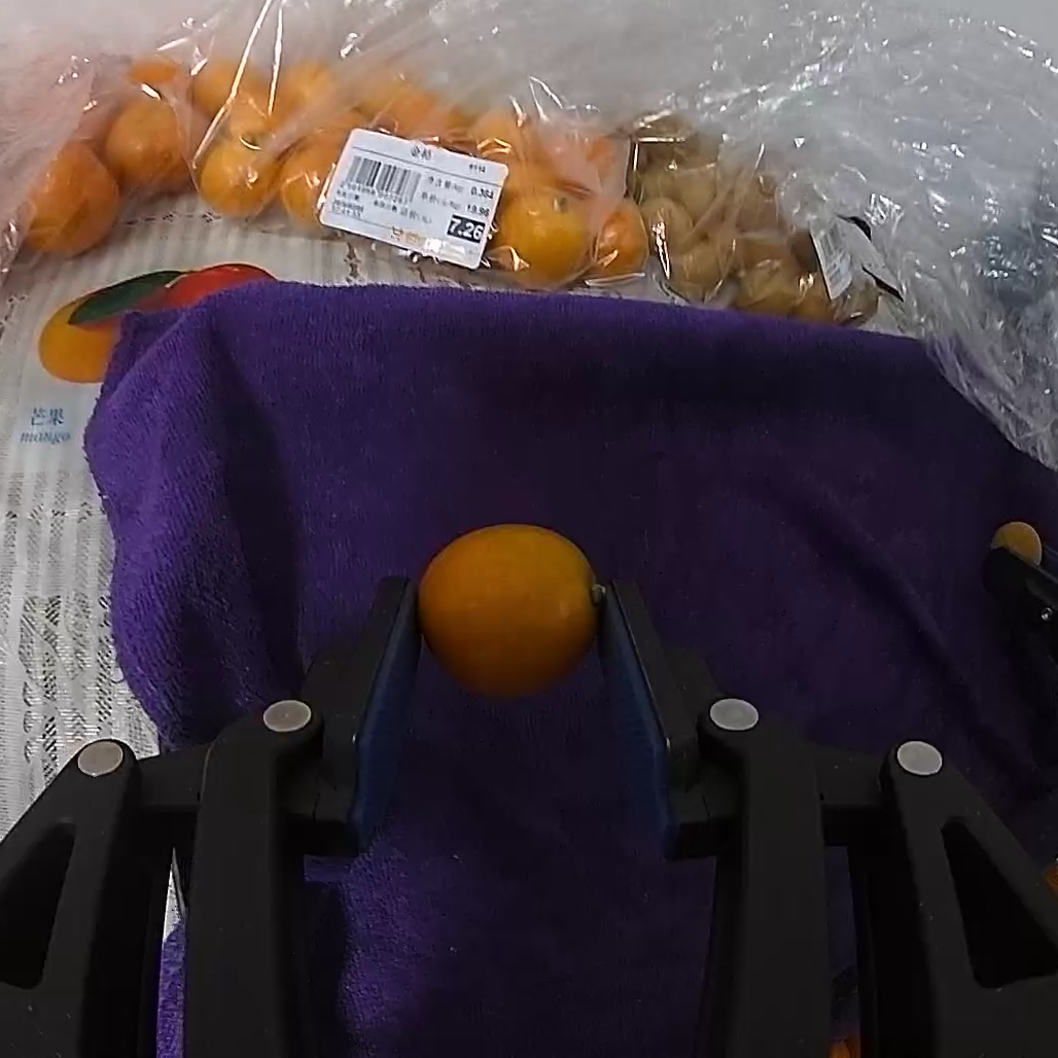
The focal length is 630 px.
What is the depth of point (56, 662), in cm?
12.0
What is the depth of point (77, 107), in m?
0.152
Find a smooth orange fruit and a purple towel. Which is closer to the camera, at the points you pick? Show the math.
Smooth orange fruit: pixel (508, 613), depth ~ 10.6 cm
Purple towel: pixel (801, 498), depth ~ 19.9 cm
Compare the depths: 10.6 < 19.9
Answer: smooth orange fruit
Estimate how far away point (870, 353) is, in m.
0.206
